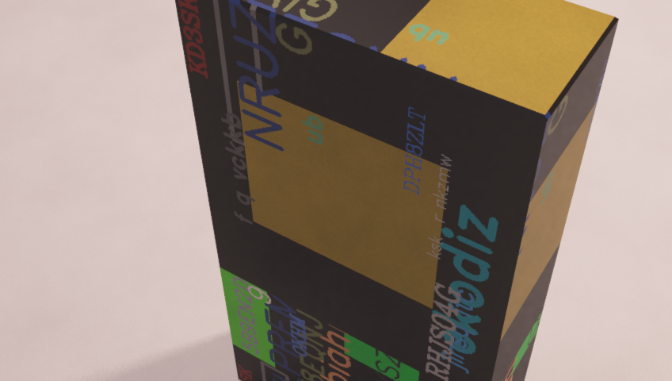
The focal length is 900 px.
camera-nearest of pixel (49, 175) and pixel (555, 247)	Pixel (555, 247)
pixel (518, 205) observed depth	7.4 in
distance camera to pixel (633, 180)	15.4 in
